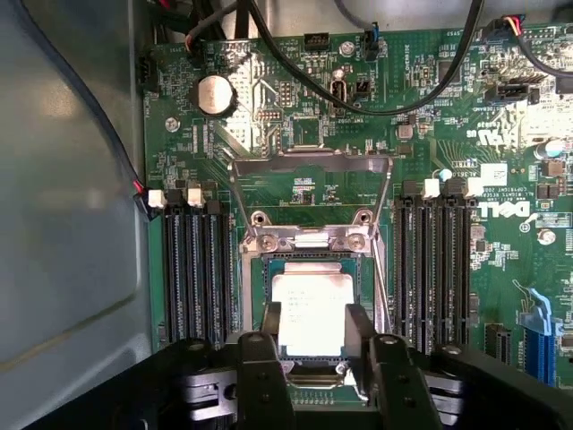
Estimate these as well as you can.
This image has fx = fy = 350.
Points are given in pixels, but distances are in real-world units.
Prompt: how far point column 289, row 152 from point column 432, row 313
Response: 0.121 m

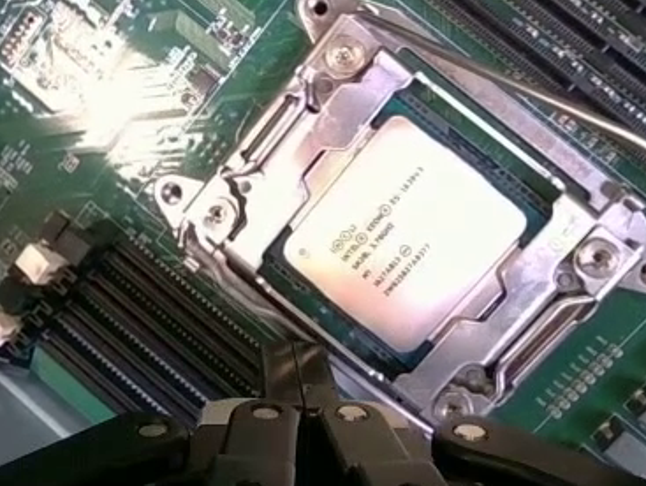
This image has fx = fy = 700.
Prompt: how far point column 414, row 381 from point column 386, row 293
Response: 0.022 m

